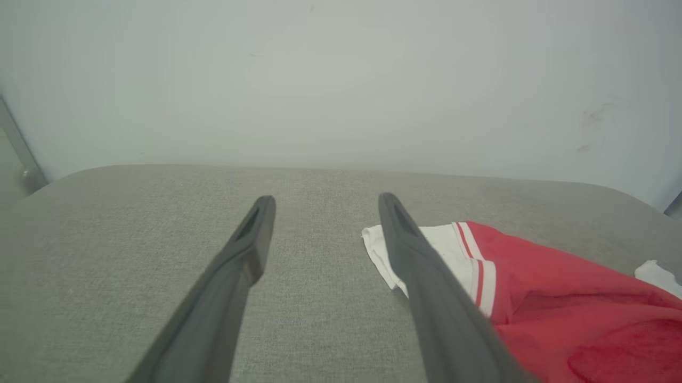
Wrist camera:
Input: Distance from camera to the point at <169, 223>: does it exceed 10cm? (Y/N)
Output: Y
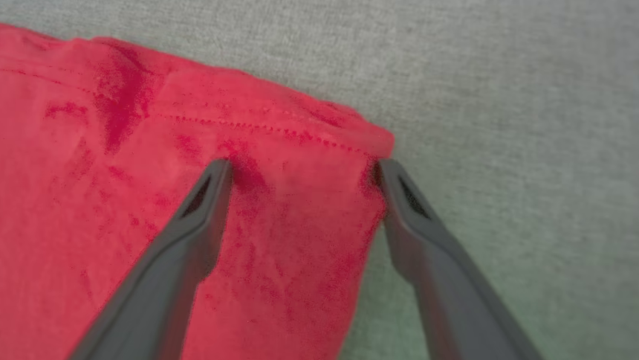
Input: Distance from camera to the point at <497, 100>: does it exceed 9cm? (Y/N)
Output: Y
